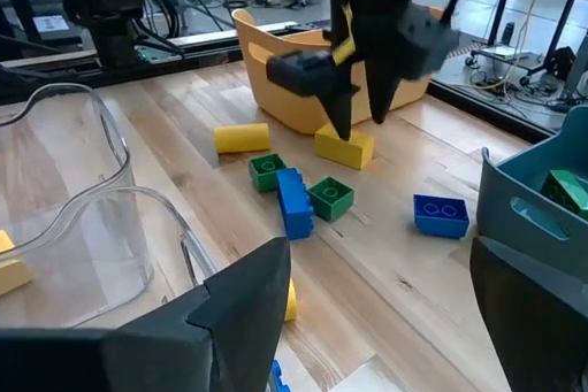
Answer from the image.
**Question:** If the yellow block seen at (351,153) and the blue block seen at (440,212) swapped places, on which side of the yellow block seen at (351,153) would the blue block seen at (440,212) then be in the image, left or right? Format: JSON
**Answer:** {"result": "left"}

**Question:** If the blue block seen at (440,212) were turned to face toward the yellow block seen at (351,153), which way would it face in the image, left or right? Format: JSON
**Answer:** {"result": "left"}

